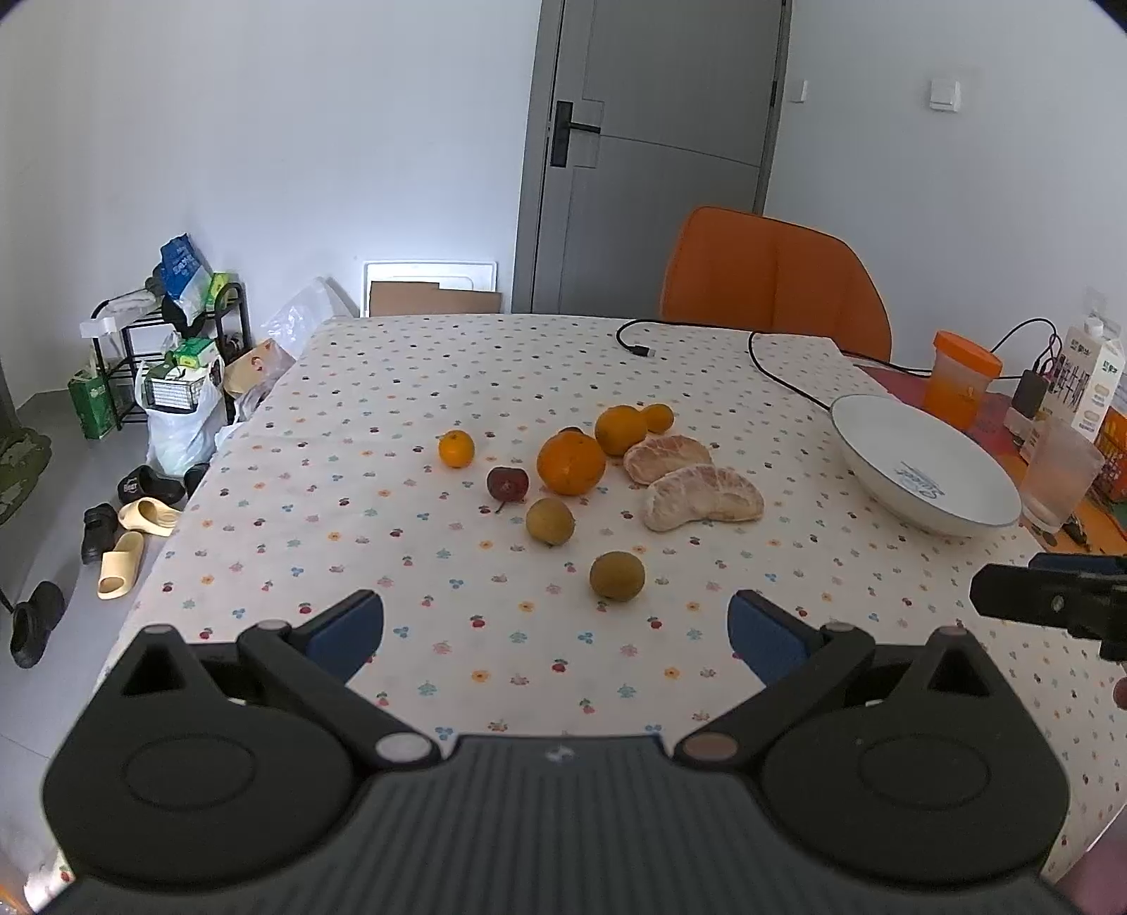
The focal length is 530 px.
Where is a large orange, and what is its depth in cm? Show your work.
Pixel: (569, 462)
Edges: (547, 440), (594, 486)
Size in pixels = sqrt((594 - 547)**2 + (486 - 440)**2) = 66 px
True size ~ 4.1 cm
Depth = focal length * true size / size in pixels = 530 * 4.1 / 66 = 32.9 cm
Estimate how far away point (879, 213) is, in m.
1.11
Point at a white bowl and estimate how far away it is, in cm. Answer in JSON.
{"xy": [913, 462], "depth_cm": 42.7}
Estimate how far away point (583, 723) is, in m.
0.21
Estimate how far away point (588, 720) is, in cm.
21.0
